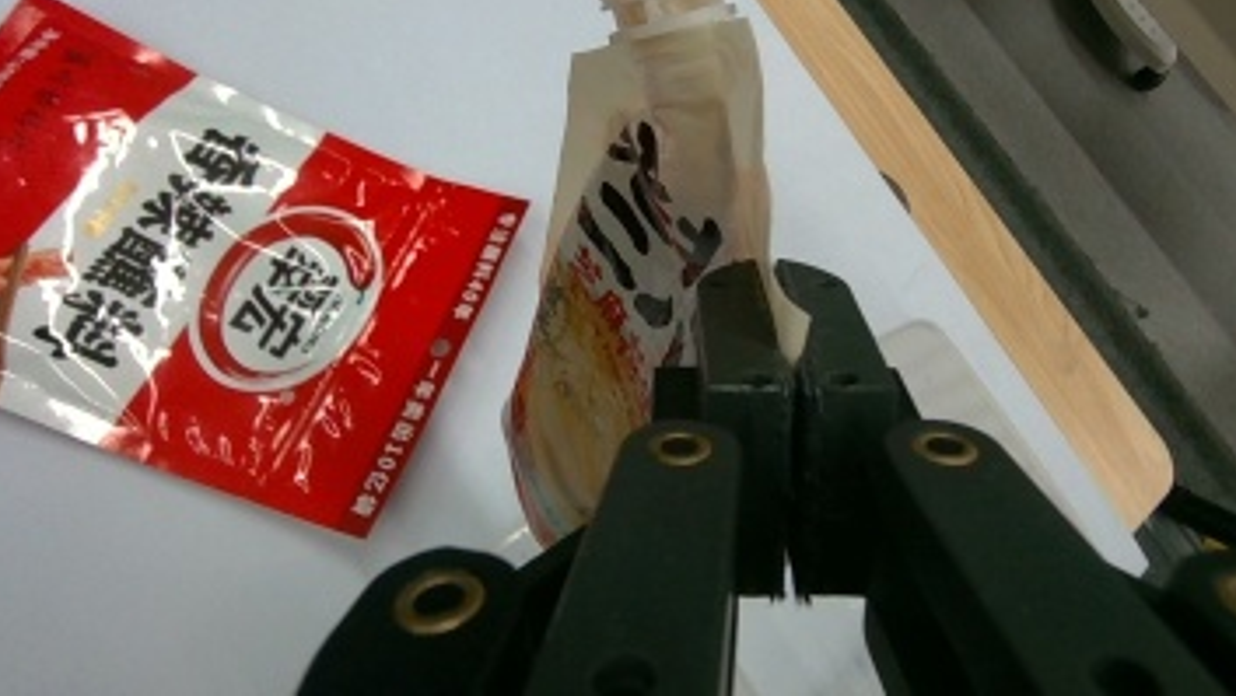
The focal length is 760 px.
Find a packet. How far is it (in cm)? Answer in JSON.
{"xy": [229, 274], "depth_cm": 30.5}
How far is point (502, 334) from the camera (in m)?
0.34
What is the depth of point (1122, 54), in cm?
172.9
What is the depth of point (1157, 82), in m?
1.68
